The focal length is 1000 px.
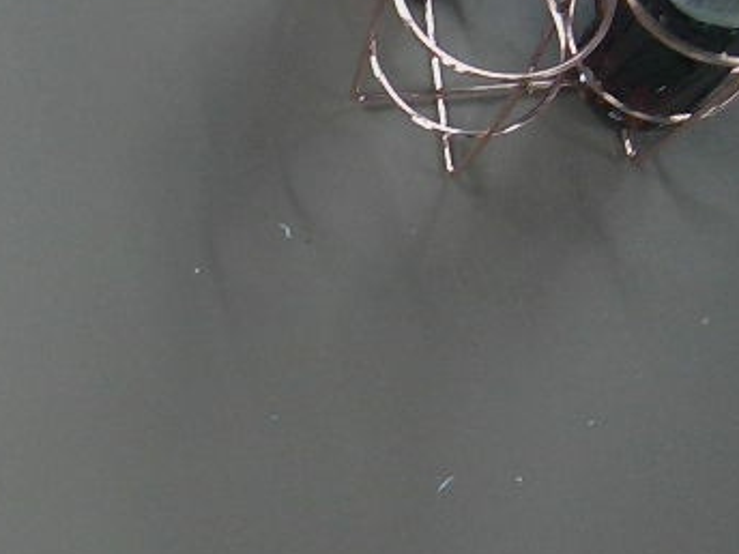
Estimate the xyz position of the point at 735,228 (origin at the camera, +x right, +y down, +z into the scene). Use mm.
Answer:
(174, -23, 503)

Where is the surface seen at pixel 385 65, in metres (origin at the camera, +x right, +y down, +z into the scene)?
(0.008, -0.104, 0.495)

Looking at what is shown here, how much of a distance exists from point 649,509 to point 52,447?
269 mm

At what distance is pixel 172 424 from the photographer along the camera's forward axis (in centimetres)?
44.4

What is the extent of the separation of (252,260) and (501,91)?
14.9cm

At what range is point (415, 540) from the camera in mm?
449

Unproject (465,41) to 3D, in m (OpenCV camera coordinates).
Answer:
(0.047, -0.117, 0.503)

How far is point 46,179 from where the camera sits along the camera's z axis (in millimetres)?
458

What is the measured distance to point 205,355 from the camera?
1.484 feet

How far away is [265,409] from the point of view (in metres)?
0.451

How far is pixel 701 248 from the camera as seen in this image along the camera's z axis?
1.635 feet

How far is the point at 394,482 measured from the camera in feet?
1.488

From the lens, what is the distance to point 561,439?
469 mm

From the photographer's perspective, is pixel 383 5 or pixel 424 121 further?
pixel 383 5

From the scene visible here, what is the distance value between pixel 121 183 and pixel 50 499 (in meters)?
0.148

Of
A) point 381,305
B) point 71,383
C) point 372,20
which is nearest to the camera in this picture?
point 71,383

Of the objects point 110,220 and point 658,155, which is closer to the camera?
point 110,220

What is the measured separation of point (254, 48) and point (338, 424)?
18.7cm

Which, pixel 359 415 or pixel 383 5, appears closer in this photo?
pixel 359 415

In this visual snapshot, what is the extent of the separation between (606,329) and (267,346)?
159mm

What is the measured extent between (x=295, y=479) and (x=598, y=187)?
0.201 meters

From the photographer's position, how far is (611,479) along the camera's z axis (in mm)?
468

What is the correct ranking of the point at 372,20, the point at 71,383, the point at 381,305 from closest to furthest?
the point at 71,383 < the point at 381,305 < the point at 372,20
